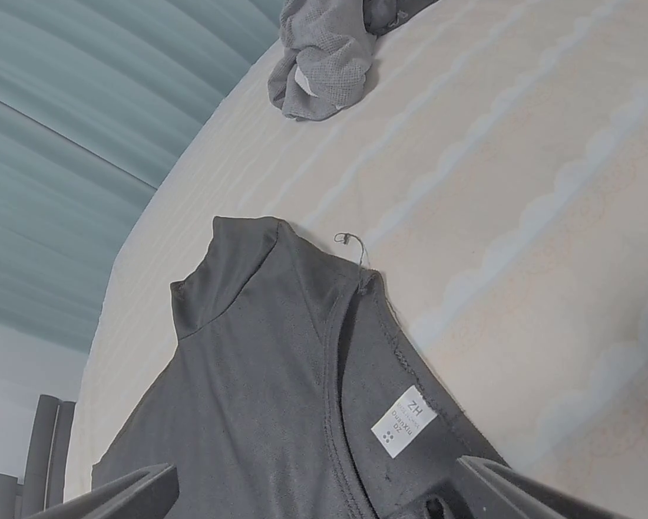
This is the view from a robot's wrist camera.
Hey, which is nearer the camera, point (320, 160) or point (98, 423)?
point (320, 160)
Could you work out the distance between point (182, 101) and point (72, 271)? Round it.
48 inches
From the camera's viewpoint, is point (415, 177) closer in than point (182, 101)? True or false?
true
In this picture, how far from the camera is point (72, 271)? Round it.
61 inches
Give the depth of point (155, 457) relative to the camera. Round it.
10 inches
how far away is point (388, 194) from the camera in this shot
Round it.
9 inches
